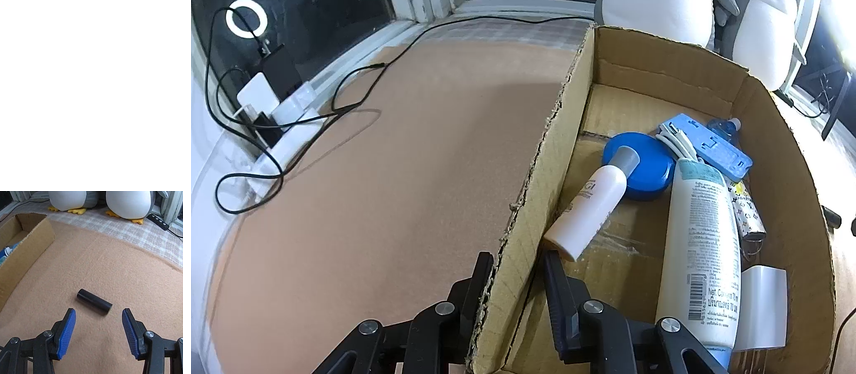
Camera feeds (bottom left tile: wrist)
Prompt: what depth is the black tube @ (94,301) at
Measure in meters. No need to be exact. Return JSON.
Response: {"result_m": 0.16}

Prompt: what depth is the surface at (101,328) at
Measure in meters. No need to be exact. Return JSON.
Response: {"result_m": 0.16}

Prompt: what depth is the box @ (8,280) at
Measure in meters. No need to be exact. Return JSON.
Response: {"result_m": 0.18}

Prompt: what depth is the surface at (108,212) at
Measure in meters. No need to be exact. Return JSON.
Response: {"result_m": 0.28}

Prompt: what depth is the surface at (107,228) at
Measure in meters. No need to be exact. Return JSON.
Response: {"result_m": 0.26}

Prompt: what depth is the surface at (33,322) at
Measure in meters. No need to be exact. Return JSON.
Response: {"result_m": 0.17}

